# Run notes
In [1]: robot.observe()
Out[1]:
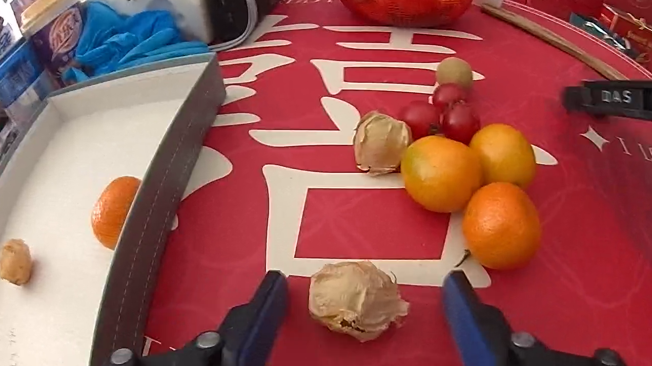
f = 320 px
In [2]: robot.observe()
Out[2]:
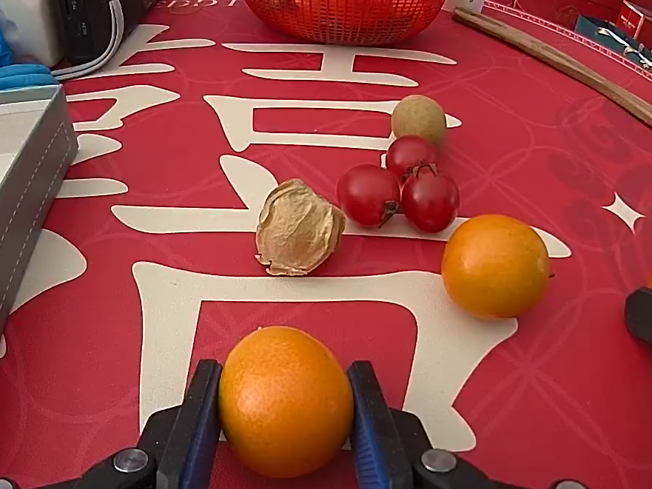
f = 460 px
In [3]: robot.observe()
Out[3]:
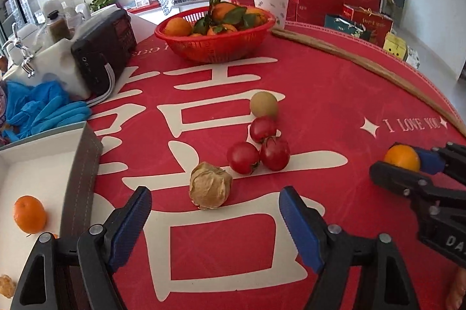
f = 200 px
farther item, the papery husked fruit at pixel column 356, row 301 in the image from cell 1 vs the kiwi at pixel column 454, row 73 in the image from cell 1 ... the kiwi
